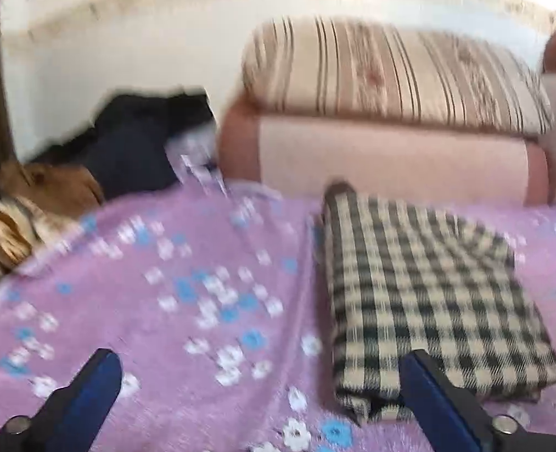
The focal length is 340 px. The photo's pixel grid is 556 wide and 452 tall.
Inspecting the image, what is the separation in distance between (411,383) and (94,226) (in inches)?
20.43

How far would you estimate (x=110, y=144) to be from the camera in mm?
656

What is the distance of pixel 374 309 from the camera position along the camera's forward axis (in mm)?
272

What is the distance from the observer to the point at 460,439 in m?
0.06

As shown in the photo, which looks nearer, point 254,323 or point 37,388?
point 37,388

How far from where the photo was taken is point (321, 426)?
0.731 feet

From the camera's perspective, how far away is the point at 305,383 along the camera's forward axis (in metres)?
0.26

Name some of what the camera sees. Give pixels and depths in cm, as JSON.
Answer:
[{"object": "folded checked garment", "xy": [430, 295], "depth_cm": 28.4}]

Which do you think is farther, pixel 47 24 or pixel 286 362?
pixel 47 24

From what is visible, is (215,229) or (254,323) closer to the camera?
(254,323)

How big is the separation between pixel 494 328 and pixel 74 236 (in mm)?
554

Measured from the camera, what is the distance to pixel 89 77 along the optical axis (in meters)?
0.92

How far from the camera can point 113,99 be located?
0.82m

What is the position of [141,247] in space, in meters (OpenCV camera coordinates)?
(-0.204, 0.030, 0.476)

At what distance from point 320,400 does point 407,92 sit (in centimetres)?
61.0

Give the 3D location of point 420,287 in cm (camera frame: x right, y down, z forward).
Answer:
(13.5, 5.6, 29.6)

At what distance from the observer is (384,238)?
0.38m

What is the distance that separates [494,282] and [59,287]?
1.700 ft
